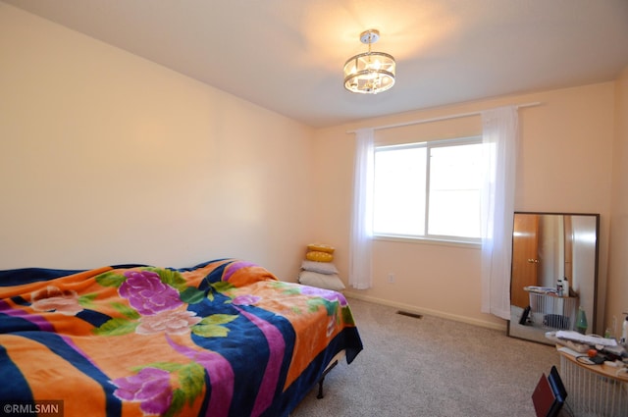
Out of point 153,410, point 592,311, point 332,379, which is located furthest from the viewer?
point 592,311

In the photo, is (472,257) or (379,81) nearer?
(379,81)

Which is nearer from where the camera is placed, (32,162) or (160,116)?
(32,162)

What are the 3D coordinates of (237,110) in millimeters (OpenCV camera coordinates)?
(-857, -1106, 2953)

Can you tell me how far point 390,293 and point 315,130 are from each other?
8.69 ft

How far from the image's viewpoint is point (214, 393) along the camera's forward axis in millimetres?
1070

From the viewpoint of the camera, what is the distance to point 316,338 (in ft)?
5.62

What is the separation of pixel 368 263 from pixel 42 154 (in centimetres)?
333

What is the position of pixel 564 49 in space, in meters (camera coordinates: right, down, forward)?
(1.87, -1.19, 1.96)

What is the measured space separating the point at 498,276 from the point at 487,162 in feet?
4.02

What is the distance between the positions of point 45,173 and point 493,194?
387cm

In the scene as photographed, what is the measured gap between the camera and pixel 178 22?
175cm

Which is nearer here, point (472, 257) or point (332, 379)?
point (332, 379)

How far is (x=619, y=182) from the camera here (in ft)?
7.35

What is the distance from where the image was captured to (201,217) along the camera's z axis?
8.66 ft

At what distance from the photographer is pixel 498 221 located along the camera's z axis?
278cm

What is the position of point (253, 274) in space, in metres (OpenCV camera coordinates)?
(-0.54, 0.59, 2.36)

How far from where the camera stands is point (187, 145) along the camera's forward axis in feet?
8.24

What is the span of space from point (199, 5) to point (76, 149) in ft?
4.32

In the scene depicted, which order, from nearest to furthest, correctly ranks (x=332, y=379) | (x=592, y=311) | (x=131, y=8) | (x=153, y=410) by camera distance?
1. (x=153, y=410)
2. (x=131, y=8)
3. (x=332, y=379)
4. (x=592, y=311)

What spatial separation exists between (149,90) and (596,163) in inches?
162

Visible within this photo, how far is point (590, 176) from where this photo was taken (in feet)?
8.16

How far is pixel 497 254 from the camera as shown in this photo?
2799 mm
